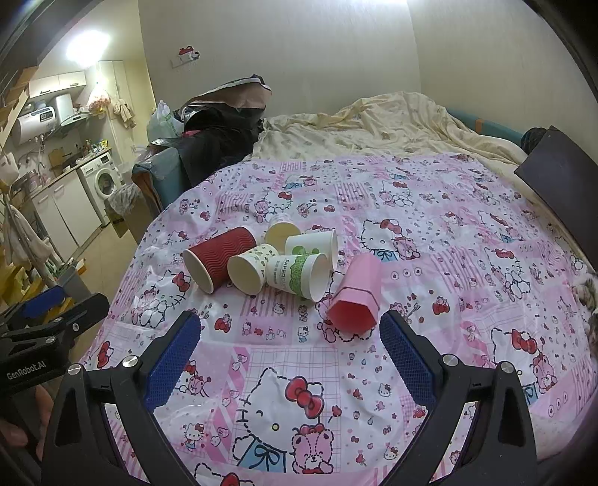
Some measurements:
Camera distance of the spot at x=342, y=251, in centimetres? A rough figure will do. Spell it out.
forty-three centimetres
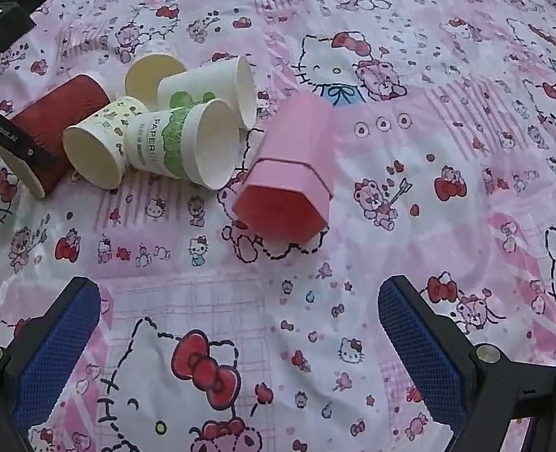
Camera distance of the spot at x=325, y=18, in centimetres? A rough figure will do. Spell it out.
forty-one centimetres
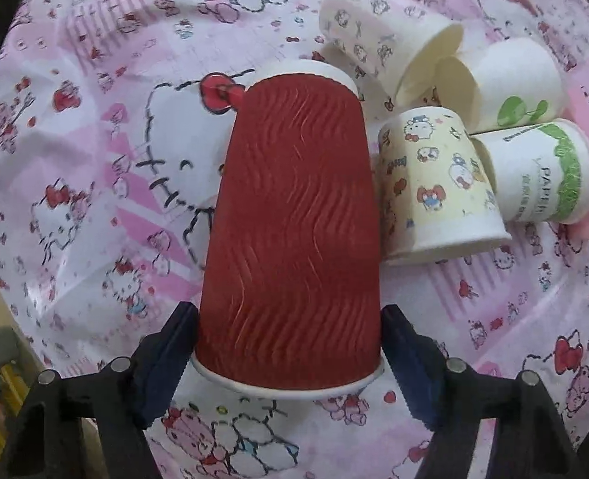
Camera distance of the spot at x=491, y=309, in centimetres? A rough figure will do. Spell it out.
sixteen centimetres
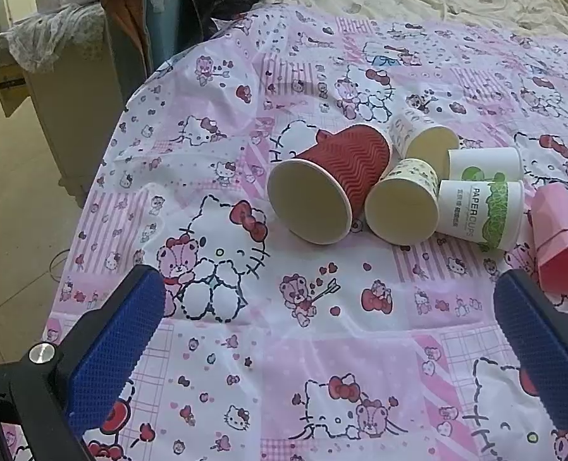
Camera distance of the spot at x=462, y=86, in centimetres? A rough figure will do. Spell it out.
fifty-six centimetres
